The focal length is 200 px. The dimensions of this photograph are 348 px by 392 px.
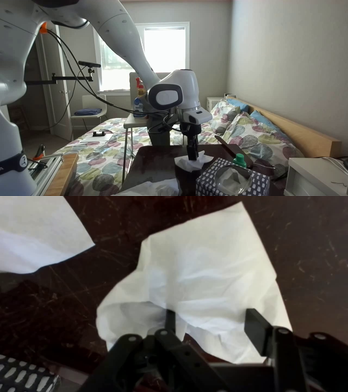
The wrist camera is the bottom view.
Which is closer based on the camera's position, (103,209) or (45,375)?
(103,209)

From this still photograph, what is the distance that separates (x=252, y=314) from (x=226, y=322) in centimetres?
2.1

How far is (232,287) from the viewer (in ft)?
0.47

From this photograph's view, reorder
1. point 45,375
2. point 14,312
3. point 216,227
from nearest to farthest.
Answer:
1. point 216,227
2. point 14,312
3. point 45,375

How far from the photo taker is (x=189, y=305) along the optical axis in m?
0.15

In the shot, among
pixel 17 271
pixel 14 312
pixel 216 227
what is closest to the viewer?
pixel 216 227

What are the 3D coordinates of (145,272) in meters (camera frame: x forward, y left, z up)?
(0.139, 0.021, 0.016)

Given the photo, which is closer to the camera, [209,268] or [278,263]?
[209,268]

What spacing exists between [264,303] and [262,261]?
1.50 inches

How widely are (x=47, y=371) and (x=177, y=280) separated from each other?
16.9cm

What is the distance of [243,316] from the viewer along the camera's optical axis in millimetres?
161

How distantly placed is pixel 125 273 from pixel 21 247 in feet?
0.23

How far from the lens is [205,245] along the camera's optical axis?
13.0 centimetres

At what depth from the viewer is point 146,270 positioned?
0.14 m

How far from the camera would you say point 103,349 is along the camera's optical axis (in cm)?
19.4

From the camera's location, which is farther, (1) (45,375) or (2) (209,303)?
(1) (45,375)

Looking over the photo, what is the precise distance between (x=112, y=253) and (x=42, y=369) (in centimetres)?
14.5

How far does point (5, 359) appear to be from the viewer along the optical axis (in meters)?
0.19

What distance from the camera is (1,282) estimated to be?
159 millimetres

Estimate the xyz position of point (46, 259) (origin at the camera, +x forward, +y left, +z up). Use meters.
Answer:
(0.147, 0.095, 0.026)

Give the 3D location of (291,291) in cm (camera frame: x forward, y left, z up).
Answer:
(17.3, -10.0, 0.3)

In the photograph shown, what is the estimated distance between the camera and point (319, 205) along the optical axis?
141 millimetres
